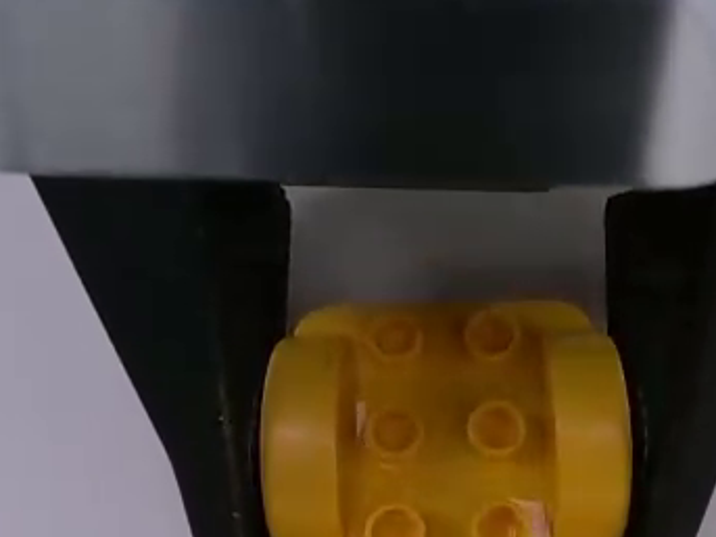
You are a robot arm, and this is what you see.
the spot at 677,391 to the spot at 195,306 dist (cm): 6
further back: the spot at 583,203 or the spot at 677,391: spot at 583,203
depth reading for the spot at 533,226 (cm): 17
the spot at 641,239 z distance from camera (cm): 13
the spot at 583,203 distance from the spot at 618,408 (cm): 6
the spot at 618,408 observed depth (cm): 12
